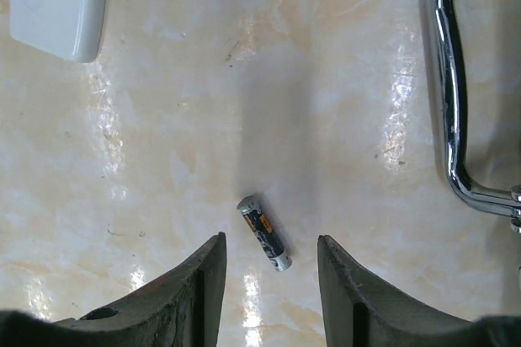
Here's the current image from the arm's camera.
If the jaws kept going straight ahead, would they pass within 3cm of the battery at (250, 205)? Yes or no? Answer: Yes
How far from the camera would you say the battery at (250, 205) is? Answer: 18.0cm
